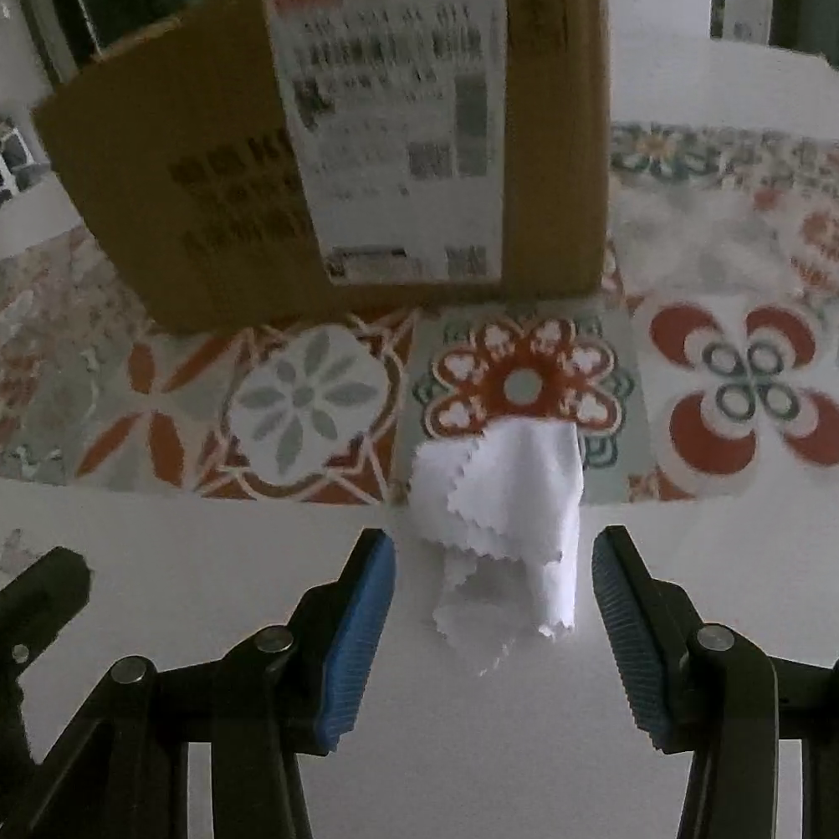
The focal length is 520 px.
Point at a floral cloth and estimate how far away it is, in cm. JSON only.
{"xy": [802, 309], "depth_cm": 20.6}
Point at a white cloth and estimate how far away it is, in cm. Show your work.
Location: (495, 498)
Endpoints: (484, 430), (528, 630)
Size in the image = √((528 − 484)² + (630 − 430)²) = 205 px
Real size ≈ 6.3 cm
Distance = focal length × real size / size in the image = 520 × 6.3 / 205 = 16.0 cm
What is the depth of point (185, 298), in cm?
21.9
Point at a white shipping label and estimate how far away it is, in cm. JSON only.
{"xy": [389, 75], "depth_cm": 13.7}
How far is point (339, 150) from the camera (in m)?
0.160
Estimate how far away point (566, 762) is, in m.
0.119
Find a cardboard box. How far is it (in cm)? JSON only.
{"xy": [171, 143], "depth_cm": 14.9}
